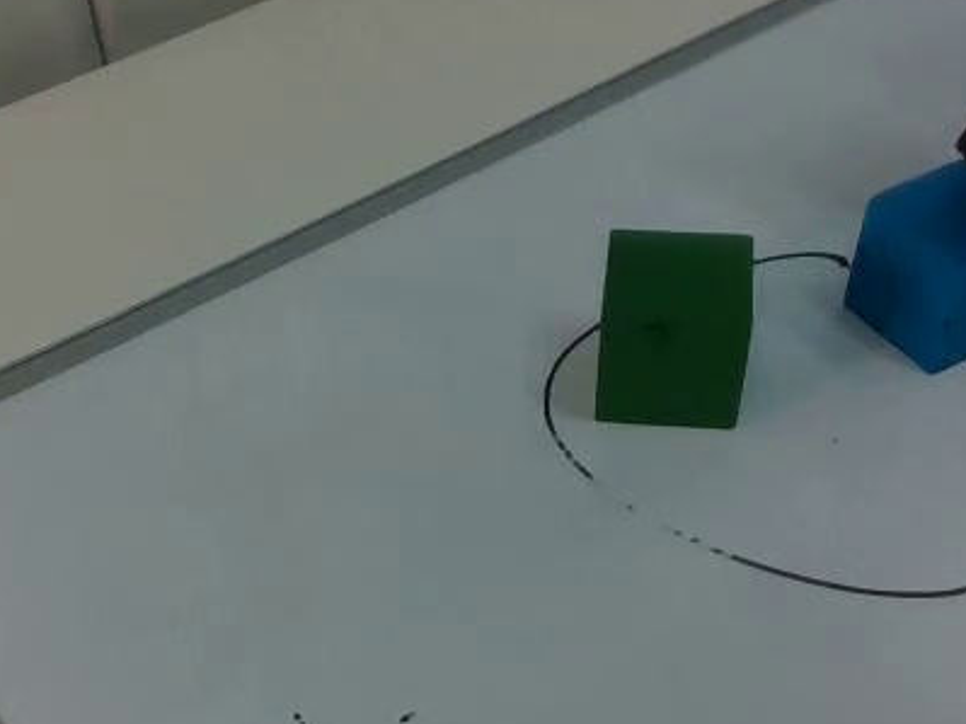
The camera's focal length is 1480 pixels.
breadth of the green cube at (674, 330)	0.051 meters
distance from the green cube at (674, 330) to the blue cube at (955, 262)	0.100 meters
